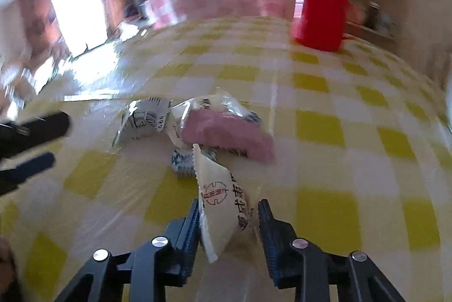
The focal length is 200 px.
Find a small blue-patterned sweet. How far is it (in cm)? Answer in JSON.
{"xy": [182, 164], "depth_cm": 16.2}
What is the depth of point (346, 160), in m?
0.175
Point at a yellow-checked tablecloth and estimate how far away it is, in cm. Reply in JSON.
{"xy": [320, 128], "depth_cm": 20.6}
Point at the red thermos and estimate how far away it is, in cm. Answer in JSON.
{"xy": [321, 5], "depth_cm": 31.8}
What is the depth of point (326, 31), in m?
0.356
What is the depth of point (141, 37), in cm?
53.4
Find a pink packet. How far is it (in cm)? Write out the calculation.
Position in the image: (229, 135)
Edge pixels: (185, 122), (272, 145)
Span in the image = sqrt((272 - 185)**2 + (145 - 122)**2) = 90 px
True span ~ 8.1 cm
Depth = focal length * true span / span in the image = 200 * 8.1 / 90 = 18.0 cm
